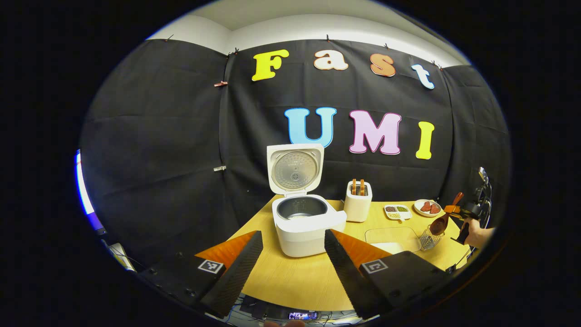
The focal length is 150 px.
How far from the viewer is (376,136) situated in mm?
762

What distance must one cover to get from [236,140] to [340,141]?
734 millimetres

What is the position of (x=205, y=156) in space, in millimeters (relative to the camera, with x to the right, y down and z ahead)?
(-594, -74, 864)

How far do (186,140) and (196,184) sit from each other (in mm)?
329

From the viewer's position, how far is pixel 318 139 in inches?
35.08

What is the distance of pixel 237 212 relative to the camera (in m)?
1.07

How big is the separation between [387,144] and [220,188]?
120.5cm

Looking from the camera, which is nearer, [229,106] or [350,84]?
[350,84]

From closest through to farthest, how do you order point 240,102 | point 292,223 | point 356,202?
point 292,223, point 356,202, point 240,102

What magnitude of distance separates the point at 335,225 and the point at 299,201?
283 mm

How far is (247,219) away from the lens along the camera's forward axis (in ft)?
3.57

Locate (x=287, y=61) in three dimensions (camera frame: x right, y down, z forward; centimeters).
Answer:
(-3.7, -85.9, 78.7)

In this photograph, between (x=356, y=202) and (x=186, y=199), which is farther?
(x=186, y=199)

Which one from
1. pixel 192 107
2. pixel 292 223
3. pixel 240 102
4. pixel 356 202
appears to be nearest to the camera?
pixel 292 223

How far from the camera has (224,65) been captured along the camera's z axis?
86.3 centimetres

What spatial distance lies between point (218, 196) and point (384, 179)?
116.8cm

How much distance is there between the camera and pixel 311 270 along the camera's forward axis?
1.169 ft

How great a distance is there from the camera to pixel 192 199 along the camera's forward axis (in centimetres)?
75.4

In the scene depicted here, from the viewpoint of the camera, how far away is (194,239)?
27.68 inches

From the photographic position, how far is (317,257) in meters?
0.42

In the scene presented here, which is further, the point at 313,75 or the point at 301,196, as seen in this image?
the point at 313,75

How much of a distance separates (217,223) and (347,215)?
0.92 metres

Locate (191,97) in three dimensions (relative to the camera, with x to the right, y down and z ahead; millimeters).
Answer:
(-663, -517, 682)
